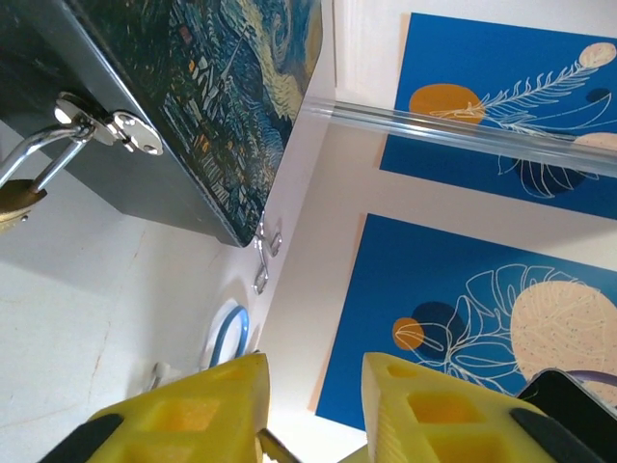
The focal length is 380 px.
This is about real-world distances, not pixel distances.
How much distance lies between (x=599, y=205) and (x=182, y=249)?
0.862 metres

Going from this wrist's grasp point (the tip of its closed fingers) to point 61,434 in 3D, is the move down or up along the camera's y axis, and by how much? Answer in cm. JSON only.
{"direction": "down", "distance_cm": 9.2}

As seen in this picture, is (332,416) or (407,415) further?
(332,416)

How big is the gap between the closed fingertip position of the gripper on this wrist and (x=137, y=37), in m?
0.100

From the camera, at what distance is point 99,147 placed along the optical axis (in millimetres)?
148

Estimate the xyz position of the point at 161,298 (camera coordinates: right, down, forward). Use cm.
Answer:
(-12.2, 5.6, 31.3)

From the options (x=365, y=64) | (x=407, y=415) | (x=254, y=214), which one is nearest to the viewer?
(x=407, y=415)

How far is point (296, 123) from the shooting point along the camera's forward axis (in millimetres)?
584

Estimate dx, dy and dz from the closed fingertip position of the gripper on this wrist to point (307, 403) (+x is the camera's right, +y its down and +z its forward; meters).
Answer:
(-0.005, 0.286, 0.609)

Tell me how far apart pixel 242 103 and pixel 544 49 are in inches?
26.55

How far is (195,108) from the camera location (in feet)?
0.452

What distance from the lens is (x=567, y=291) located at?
741 mm

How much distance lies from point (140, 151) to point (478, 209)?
0.802m

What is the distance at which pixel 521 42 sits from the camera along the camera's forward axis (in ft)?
2.081

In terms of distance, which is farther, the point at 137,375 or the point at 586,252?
the point at 586,252

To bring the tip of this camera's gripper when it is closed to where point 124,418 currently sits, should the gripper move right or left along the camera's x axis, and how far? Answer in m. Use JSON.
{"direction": "left", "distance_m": 0.032}

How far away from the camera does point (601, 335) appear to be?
2.328 ft

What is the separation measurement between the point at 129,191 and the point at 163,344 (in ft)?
0.627

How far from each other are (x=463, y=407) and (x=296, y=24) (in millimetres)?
216

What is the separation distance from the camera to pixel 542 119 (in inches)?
30.33

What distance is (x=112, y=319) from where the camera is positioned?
0.256m

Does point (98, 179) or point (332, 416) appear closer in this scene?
point (98, 179)

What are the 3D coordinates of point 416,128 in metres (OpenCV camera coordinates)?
(0.249, -0.236, 0.873)

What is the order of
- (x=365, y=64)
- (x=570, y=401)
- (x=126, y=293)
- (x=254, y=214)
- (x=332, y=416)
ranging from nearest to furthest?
(x=570, y=401) → (x=254, y=214) → (x=126, y=293) → (x=332, y=416) → (x=365, y=64)

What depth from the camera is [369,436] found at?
0.086 meters

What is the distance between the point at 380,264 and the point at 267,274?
0.922 ft

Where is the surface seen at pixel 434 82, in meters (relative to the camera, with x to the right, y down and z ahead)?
(0.254, -0.301, 0.765)
